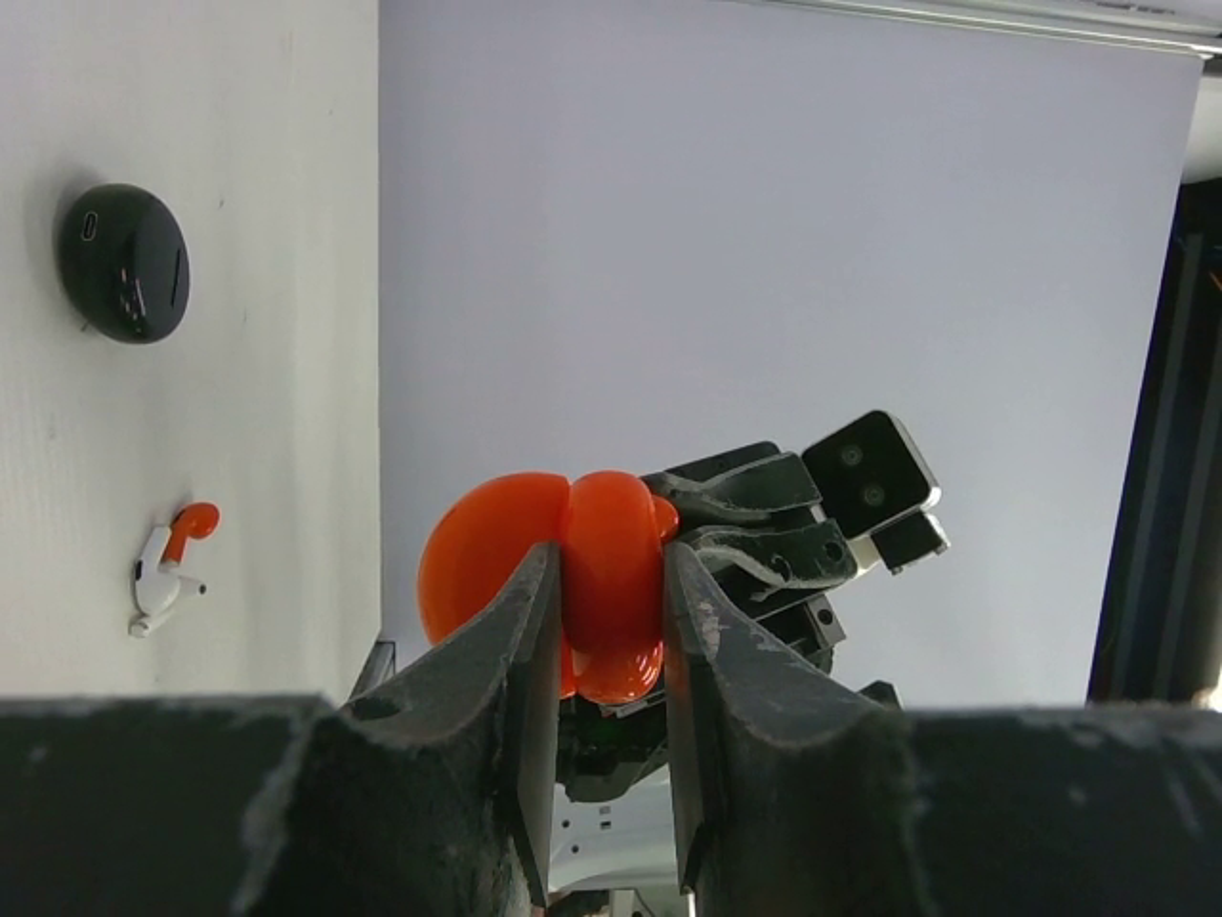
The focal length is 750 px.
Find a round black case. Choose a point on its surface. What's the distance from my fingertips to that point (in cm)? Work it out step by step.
Where the fingertips would meet: pixel (611, 553), depth ≈ 14.9 cm
Round black case: pixel (125, 260), depth ≈ 21.9 cm
Forward = object depth − fingertip depth = 21.9 − 14.9 = 7.0 cm
Right of the fingertips ≈ -14.6 cm
Down from the fingertips ≈ -7.7 cm
Straight-line distance = √(forward² + right² + down²) = √(7.0² + (-14.6)² + (-7.7)²) = 17.9 cm
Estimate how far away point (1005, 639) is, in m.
0.948
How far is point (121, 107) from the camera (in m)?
0.246
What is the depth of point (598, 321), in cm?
81.3
